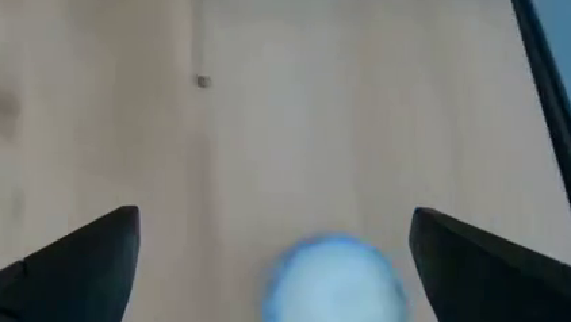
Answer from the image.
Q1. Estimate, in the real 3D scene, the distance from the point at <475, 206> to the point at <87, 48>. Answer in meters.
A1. 0.381

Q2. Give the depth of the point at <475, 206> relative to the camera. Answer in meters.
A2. 0.413

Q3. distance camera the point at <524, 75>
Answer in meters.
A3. 0.456

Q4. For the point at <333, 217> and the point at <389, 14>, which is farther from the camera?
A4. point at <389, 14>

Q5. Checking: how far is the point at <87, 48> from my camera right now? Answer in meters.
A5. 0.388

